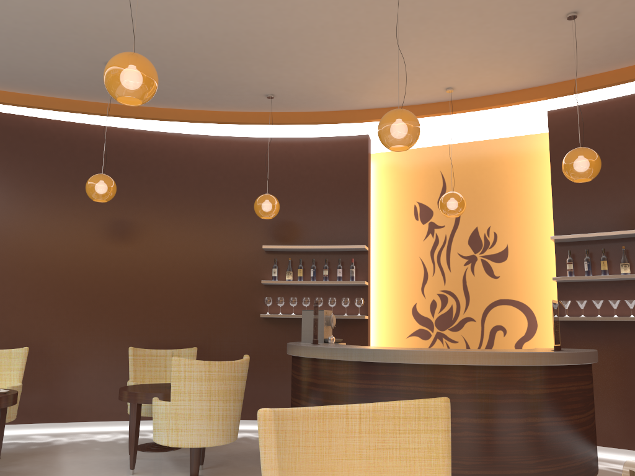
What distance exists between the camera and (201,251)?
7.17 m

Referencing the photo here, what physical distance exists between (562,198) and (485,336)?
2.00 m

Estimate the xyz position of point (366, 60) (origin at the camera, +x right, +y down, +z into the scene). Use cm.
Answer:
(51, -184, 570)

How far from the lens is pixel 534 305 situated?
6.86 m

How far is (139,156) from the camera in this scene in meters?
7.20

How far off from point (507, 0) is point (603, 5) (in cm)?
83

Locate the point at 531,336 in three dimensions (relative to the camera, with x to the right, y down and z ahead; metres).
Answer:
(2.65, 1.23, 6.82)

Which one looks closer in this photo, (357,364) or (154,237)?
(357,364)

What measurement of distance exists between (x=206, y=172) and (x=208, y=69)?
170cm

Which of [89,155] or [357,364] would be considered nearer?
[357,364]

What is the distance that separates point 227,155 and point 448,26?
3478mm

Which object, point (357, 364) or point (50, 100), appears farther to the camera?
point (50, 100)

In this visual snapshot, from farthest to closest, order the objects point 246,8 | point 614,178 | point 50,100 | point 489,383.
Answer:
point 50,100
point 614,178
point 246,8
point 489,383

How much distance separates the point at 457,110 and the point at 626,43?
1885mm

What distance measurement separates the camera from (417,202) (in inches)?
303

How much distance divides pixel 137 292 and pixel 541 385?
4851mm

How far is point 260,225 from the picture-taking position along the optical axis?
23.9 ft

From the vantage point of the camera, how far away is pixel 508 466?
3978mm

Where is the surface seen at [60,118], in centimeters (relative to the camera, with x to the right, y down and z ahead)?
(-332, -155, 711)

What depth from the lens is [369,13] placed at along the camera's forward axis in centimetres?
486

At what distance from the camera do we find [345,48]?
547 centimetres

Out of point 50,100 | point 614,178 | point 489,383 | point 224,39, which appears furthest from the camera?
point 50,100

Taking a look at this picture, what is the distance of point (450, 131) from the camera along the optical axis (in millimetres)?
7362
